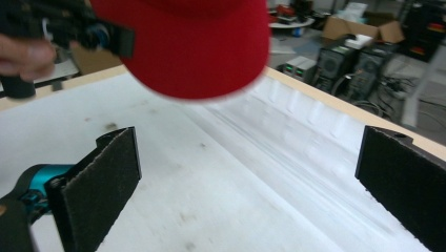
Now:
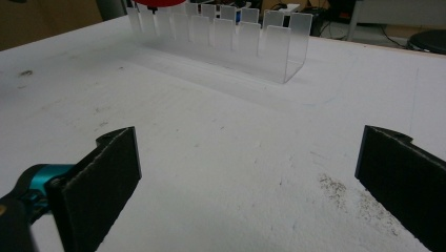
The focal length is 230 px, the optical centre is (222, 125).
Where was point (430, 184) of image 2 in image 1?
on the gripper
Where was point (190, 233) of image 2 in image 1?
out of view
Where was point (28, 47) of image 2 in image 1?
[112, 82]
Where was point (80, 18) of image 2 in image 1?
hidden
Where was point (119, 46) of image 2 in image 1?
[198, 104]
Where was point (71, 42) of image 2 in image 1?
hidden
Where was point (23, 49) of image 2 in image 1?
[107, 85]
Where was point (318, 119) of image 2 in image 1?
out of view
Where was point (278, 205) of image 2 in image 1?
out of view
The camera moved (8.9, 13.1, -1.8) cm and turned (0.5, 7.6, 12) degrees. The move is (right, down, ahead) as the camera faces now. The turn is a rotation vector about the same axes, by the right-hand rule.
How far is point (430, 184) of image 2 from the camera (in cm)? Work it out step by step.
Same point in image 1: it moves with the camera, so can't triangulate
Depth ≈ 6.3 cm
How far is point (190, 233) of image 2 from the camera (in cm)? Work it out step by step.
Same point in image 1: out of view, so can't triangulate
Depth ≈ 14.5 cm
